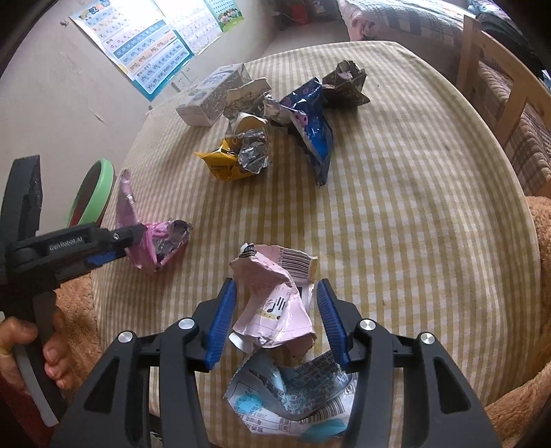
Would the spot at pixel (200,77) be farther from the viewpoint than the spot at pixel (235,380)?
Yep.
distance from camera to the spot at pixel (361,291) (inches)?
The depth is 5 inches.
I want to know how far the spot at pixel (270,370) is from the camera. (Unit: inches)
That's 4 inches.
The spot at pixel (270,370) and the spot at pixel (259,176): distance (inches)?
Around 6 inches.
